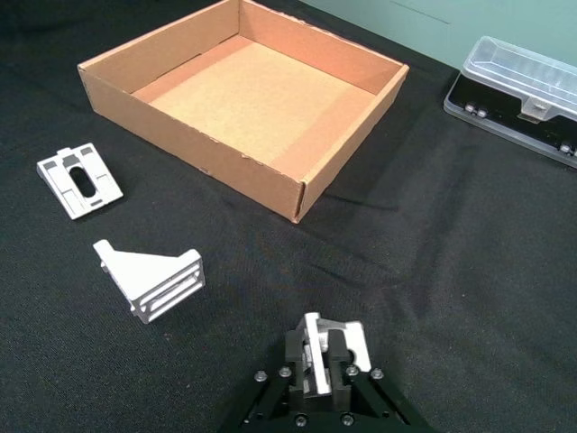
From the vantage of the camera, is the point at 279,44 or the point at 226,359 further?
the point at 279,44

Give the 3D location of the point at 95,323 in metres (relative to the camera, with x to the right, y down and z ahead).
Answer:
(-0.105, 0.058, 0.192)

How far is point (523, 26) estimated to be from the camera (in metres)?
0.584

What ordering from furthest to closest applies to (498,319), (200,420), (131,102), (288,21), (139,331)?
(288,21) → (131,102) → (498,319) → (139,331) → (200,420)

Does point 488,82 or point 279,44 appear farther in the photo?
point 279,44

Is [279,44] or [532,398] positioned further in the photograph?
[279,44]

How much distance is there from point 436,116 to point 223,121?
21.8 centimetres

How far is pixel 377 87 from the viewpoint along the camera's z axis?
1.201ft

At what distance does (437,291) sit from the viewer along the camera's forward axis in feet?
0.769

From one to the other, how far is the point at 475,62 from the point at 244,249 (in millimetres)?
288

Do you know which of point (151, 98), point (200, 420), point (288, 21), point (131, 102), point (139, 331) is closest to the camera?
point (200, 420)

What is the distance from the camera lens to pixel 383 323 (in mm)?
215

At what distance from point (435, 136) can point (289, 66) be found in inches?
6.65

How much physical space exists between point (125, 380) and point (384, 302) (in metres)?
0.153

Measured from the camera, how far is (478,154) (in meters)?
0.334

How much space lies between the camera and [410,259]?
0.247 metres

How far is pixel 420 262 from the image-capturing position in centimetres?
24.7

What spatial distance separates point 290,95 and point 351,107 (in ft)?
0.199

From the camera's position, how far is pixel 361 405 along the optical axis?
0.123 metres

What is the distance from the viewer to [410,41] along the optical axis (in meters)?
0.701

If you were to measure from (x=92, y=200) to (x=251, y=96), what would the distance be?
17.4 cm

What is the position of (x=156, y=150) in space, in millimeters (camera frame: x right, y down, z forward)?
(-103, -53, 279)

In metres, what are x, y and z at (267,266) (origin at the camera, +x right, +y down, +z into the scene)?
(-0.013, 0.032, 0.228)
